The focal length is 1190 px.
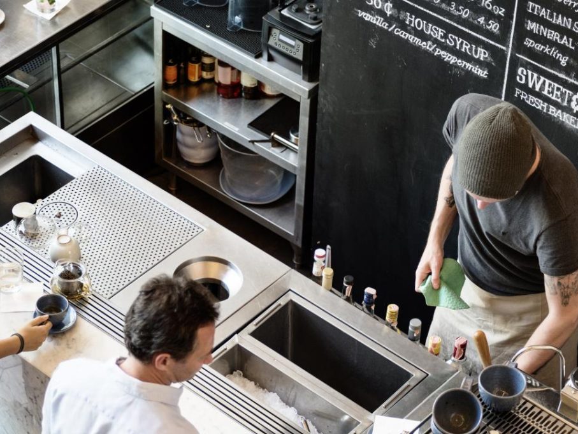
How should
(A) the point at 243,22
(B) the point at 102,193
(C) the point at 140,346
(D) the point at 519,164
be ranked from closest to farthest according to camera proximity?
(C) the point at 140,346, (D) the point at 519,164, (B) the point at 102,193, (A) the point at 243,22

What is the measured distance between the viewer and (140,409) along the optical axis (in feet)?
8.02

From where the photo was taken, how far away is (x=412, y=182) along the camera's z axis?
4099 mm

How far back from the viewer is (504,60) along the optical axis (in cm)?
361

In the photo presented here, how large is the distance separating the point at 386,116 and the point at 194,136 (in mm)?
1198

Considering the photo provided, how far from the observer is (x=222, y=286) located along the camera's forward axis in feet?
11.5

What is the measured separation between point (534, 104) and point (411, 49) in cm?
44

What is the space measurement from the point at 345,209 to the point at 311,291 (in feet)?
3.44

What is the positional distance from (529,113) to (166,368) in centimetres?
164

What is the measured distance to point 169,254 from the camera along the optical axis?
3.51 metres

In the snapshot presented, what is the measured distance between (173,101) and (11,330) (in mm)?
1849

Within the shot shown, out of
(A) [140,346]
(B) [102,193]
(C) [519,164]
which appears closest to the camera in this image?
(A) [140,346]

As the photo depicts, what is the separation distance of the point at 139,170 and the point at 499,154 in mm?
2664

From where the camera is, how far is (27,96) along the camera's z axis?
4694mm

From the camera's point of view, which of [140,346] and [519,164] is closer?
[140,346]

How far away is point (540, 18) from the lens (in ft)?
11.3

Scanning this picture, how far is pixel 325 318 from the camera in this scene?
3.33m

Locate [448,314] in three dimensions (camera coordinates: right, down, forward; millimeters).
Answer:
(480, 295, 3677)

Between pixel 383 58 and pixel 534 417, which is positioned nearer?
pixel 534 417

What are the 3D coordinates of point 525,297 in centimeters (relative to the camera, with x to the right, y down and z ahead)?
(65, 22, 340)

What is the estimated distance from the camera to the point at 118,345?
10.4ft

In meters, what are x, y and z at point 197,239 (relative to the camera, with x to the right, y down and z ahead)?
(-0.27, 0.07, 3.57)

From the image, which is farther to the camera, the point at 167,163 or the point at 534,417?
the point at 167,163
